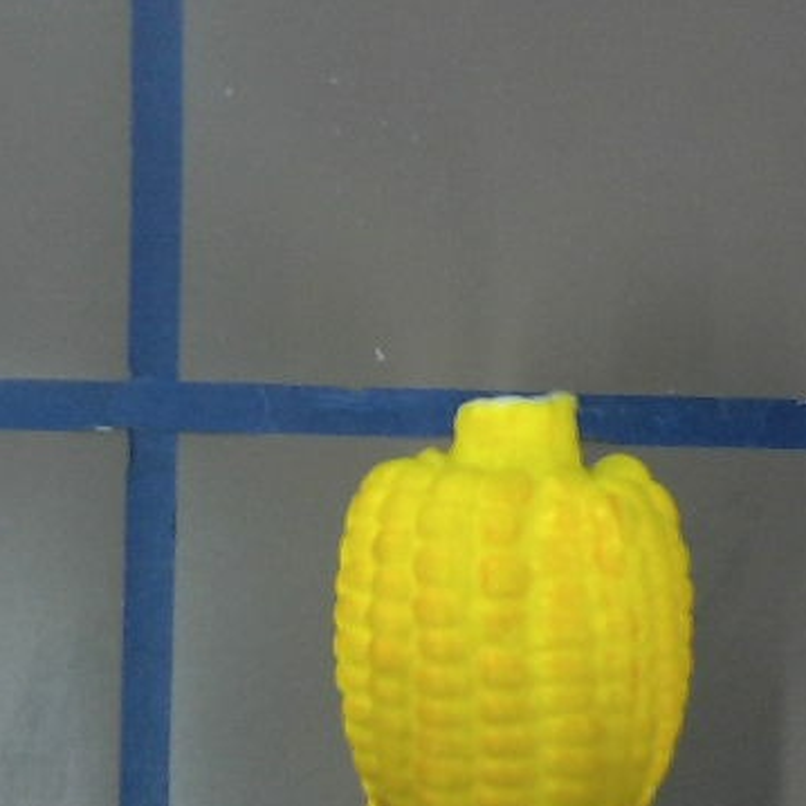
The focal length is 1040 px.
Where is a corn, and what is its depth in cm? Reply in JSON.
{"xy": [513, 582], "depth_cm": 12.5}
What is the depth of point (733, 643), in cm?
20.6
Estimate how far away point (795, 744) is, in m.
0.21
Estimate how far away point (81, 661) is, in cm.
20.7
